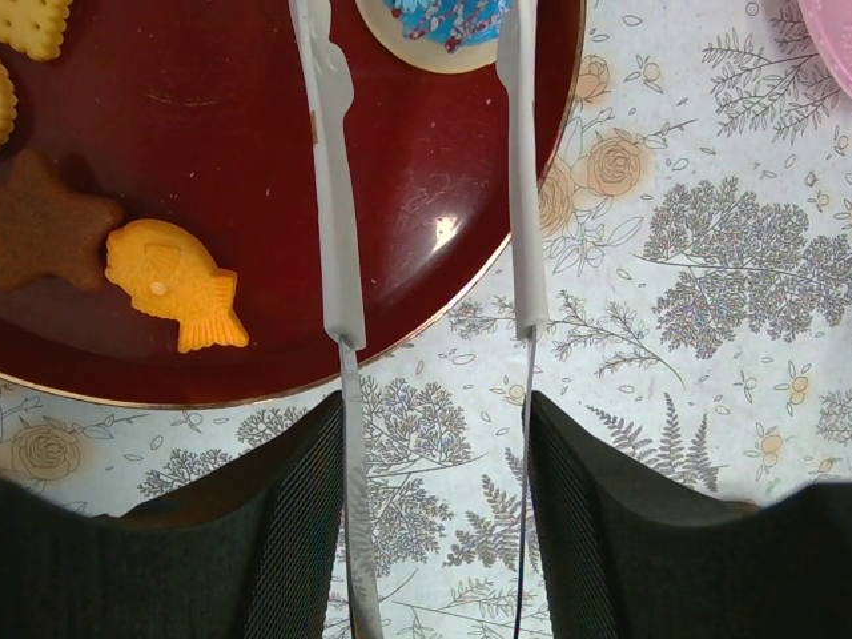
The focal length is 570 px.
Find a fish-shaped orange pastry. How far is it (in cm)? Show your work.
Position in the image: (173, 280)
Edge pixels: (121, 229), (242, 346)
Apparent size = sqrt((242 - 121)^2 + (346 - 229)^2) = 168 px
Physical size ≈ 6.3 cm
Depth = focal length * physical size / apparent size = 570 * 6.3 / 168 = 21.4 cm
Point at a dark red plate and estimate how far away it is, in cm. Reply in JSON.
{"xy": [165, 112], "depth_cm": 21.9}
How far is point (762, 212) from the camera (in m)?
0.282
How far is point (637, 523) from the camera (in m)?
0.061
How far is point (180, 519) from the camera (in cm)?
6.5
